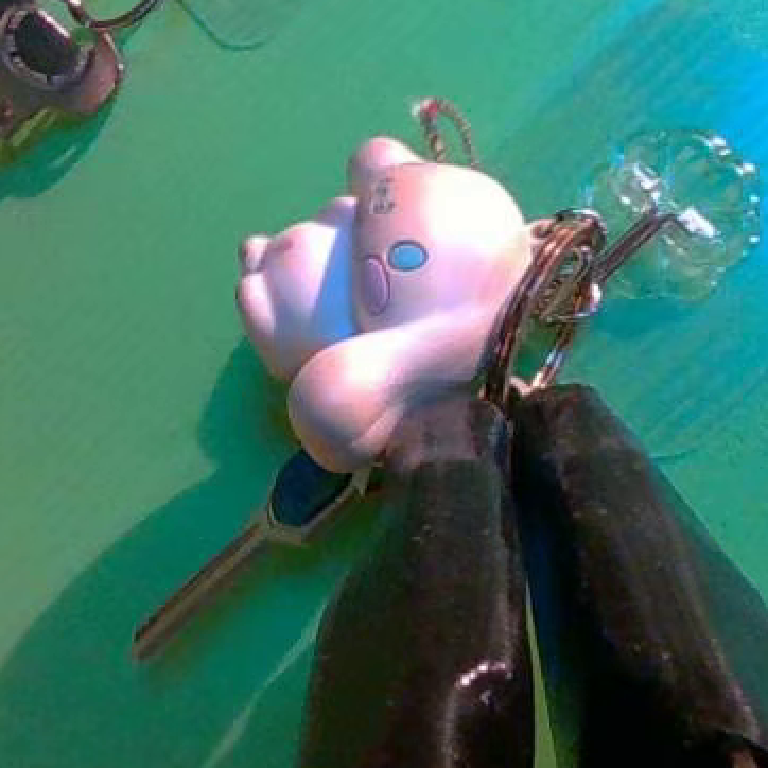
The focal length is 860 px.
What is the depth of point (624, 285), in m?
0.122
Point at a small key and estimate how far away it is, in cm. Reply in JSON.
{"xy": [35, 68], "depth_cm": 15.4}
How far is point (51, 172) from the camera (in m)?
0.161
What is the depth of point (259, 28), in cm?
15.2
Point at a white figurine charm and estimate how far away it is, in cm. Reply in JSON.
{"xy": [374, 302], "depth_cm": 10.4}
